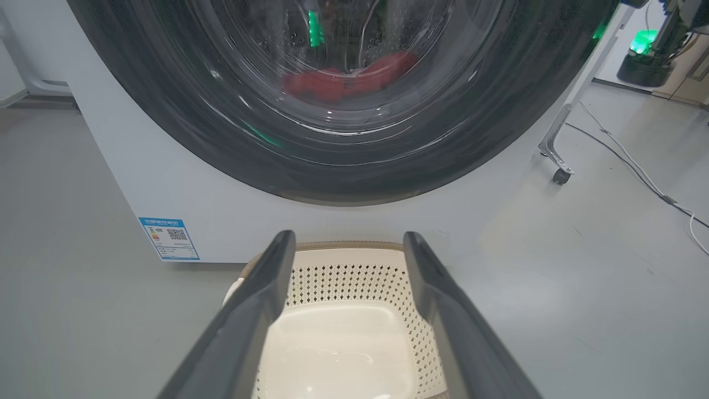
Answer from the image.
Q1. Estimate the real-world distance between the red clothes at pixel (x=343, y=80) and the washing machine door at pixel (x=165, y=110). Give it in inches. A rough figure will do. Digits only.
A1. 8

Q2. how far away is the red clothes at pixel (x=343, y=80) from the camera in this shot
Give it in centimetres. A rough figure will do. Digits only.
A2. 34

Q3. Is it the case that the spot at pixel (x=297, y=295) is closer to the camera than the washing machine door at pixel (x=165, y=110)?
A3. No

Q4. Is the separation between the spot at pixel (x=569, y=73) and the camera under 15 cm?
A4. No

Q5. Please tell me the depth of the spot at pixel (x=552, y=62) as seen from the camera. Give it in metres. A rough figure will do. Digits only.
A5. 0.25

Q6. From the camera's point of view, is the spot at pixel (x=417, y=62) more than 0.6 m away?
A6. No

